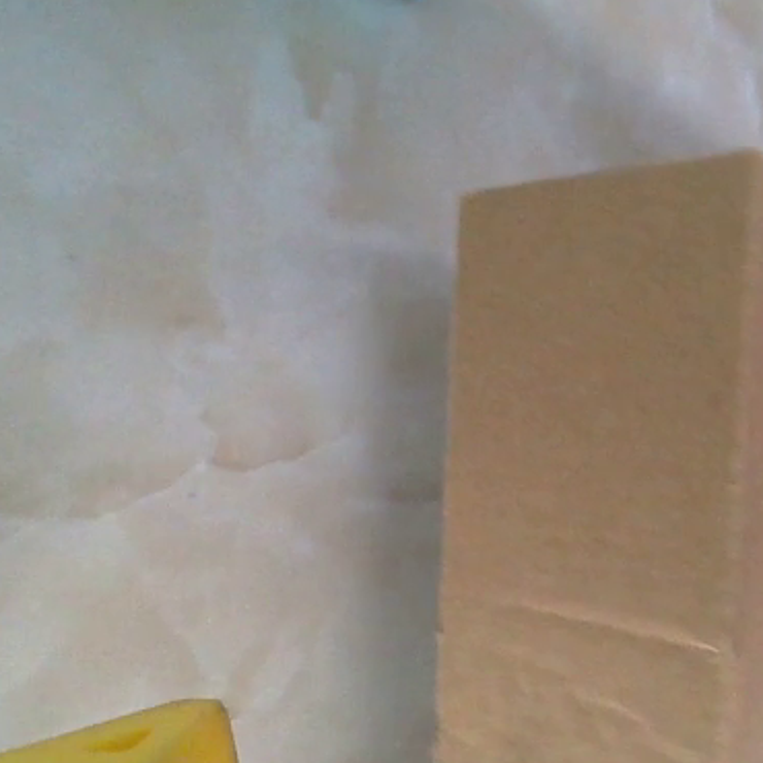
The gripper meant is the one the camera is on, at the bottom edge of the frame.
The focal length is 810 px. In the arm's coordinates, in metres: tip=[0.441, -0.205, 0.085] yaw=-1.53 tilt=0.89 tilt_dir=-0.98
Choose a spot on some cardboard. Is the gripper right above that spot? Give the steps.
Cardboard: at (685, 396)
Going straight down, the gripper lands at: (228, 637)
Offset right in the picture ≈ 0.045 m
Offset up in the picture ≈ 0.041 m
Picture right, in the arm's axes = (cos(yaw), sin(yaw)) = (cos(-1.53), sin(-1.53)) = (0.041, -0.999)
Picture up, in the arm's axes = (-sin(yaw), cos(yaw)) = (0.999, 0.041)
Move = offset right · picture right + offset up · picture up = 0.045 · (0.041, -0.999) + 0.041 · (0.999, 0.041) = (0.043, -0.043) m
New position = tip + move = (0.441, -0.205) + (0.043, -0.043) = (0.484, -0.248) m
Distance to move = √(0.043² + (-0.043)²) = 0.061 m
Lined up (within 0.02 m)? 0.061 ≥ 0.02, so no
